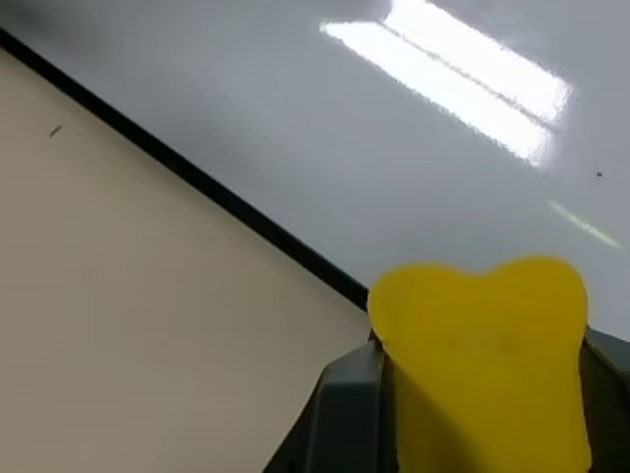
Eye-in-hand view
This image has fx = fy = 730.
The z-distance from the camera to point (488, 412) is 0.086 m.
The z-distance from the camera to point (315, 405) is 0.078 m.
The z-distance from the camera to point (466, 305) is 0.094 m.
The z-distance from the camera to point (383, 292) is 0.098 m.
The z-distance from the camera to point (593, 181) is 0.144 m.
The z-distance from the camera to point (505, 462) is 0.083 m.
